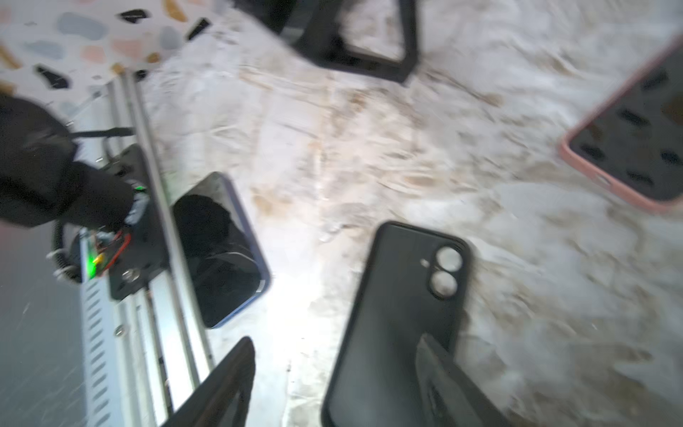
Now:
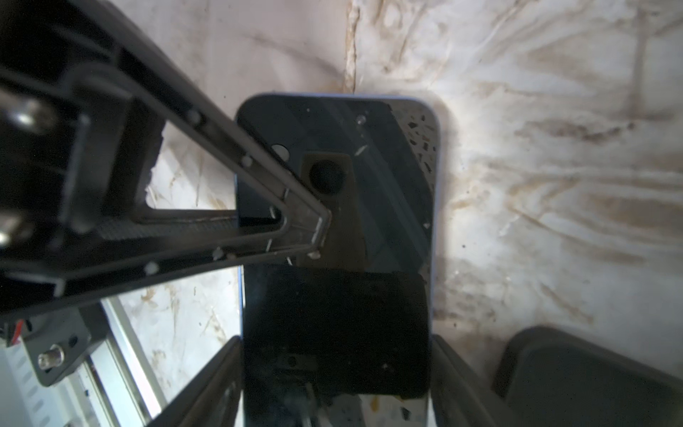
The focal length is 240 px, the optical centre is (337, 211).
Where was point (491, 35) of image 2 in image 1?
[371, 127]
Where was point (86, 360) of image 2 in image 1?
[145, 286]
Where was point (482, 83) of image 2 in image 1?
[368, 141]
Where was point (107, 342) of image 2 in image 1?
[166, 271]
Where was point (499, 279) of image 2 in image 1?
[373, 209]
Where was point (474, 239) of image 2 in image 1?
[364, 194]
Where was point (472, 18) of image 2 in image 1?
[365, 122]
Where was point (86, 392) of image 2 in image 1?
[138, 307]
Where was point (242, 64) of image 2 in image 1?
[277, 134]
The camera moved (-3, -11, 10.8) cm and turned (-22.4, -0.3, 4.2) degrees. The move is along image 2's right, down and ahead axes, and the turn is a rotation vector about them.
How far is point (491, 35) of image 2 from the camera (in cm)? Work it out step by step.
Same point in image 1: (371, 127)
Lens distortion: small, but non-square pixels can throw off triangulation
Depth by eye ≈ 8.9 cm
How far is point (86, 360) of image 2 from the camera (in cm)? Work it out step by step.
Same point in image 1: (145, 286)
Lens distortion: small, but non-square pixels can throw off triangulation
Depth by eye ≈ 16.2 cm
